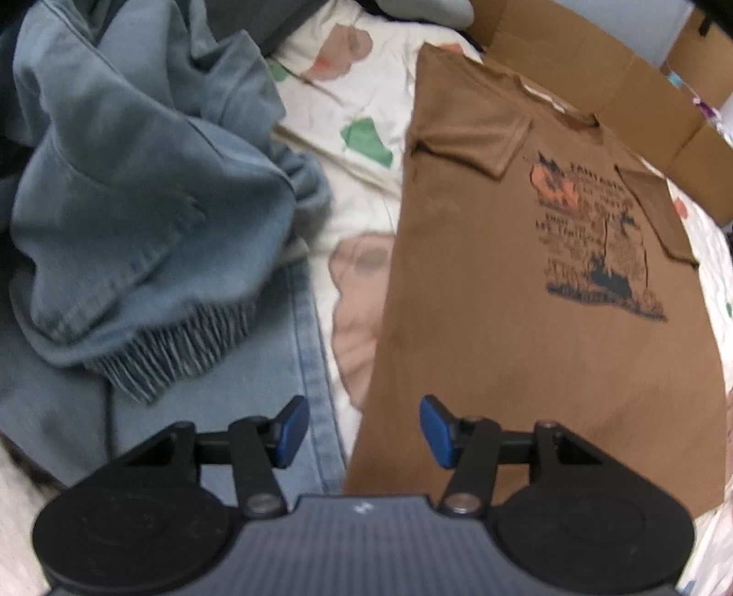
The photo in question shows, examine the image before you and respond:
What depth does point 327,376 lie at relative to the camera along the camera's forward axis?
0.737ft

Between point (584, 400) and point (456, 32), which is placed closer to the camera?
point (584, 400)

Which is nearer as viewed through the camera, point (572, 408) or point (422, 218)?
point (572, 408)

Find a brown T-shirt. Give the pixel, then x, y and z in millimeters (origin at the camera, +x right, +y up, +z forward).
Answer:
(526,321), at (139, -5, 266)

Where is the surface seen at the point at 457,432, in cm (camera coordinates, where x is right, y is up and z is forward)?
(2.9, -3.7, 9.8)

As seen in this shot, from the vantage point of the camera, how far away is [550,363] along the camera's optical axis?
0.828 feet

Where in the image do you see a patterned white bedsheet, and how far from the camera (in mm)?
(358, 193), 299 mm

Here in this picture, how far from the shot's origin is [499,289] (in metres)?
0.28

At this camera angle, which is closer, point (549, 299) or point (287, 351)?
point (287, 351)

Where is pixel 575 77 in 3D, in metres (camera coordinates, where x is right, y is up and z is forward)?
(0.459, 0.518, 0.489)

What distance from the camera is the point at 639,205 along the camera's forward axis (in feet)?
1.23

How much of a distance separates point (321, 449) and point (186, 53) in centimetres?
33.5

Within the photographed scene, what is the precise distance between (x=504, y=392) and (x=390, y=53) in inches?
18.22

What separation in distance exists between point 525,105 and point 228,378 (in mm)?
545

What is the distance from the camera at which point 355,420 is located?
0.715 ft

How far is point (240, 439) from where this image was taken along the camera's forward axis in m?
0.08

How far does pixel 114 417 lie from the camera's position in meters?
0.18

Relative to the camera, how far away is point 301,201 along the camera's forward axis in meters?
0.25
